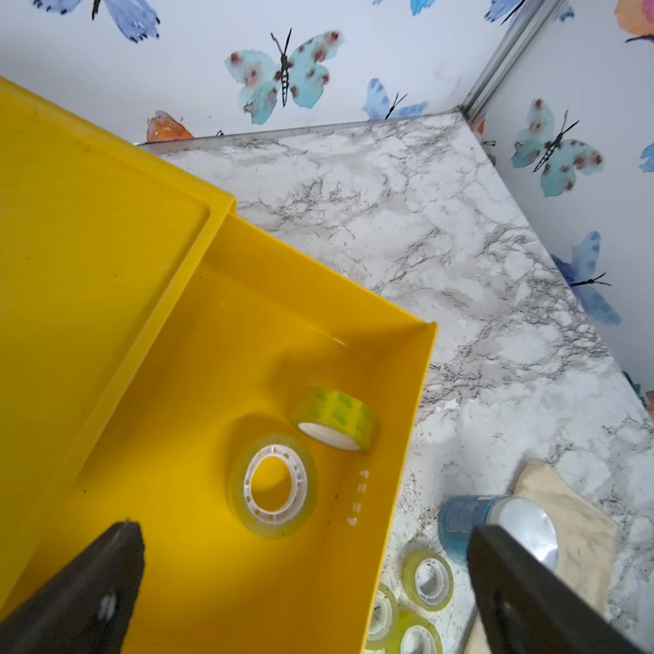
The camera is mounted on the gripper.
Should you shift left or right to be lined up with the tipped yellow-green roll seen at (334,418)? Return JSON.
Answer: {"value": "right"}
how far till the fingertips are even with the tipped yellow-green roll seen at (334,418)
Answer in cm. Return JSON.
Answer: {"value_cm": 8.6}
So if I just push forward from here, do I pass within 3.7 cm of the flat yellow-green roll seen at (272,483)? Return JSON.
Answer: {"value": false}
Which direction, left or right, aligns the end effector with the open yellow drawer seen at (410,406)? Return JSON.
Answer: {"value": "right"}
